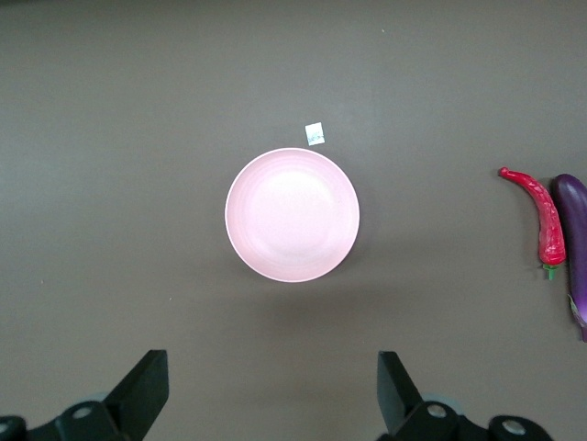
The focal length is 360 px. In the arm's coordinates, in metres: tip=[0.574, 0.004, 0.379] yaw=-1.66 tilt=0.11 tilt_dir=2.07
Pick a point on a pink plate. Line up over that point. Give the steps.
Pink plate: at (292, 206)
Going straight down, the gripper lands at: (312, 228)
Error right in the image ≈ -0.030 m
Error up in the image ≈ 0.034 m
Image right, in the arm's axes = (cos(yaw), sin(yaw)) = (cos(-1.66), sin(-1.66)) = (-0.089, -0.996)
Image up, in the arm's axes = (-sin(yaw), cos(yaw)) = (0.996, -0.089)
Move = error right × image right + error up × image up = -0.030 × (-0.089, -0.996) + 0.034 × (0.996, -0.089) = (0.037, 0.027) m
Target = tip + move = (0.574, 0.004) + (0.037, 0.027) = (0.611, 0.031) m
Distance to move = √(0.037² + 0.027²) = 0.046 m
Lined up already (within 0.02 m)? 0.046 ≥ 0.02, so no
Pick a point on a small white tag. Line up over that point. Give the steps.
Small white tag: at (315, 133)
Going straight down, the gripper lands at: (312, 228)
Error right in the image ≈ 0.005 m
Error up in the image ≈ 0.141 m
Image right, in the arm's axes = (cos(yaw), sin(yaw)) = (cos(-1.66), sin(-1.66)) = (-0.089, -0.996)
Image up, in the arm's axes = (-sin(yaw), cos(yaw)) = (0.996, -0.089)
Move = error right × image right + error up × image up = 0.005 × (-0.089, -0.996) + 0.141 × (0.996, -0.089) = (0.140, -0.018) m
Target = tip + move = (0.574, 0.004) + (0.140, -0.018) = (0.714, -0.014) m
Distance to move = √(0.140² + (-0.018)²) = 0.141 m
Lined up already (within 0.02 m)? 0.141 ≥ 0.02, so no
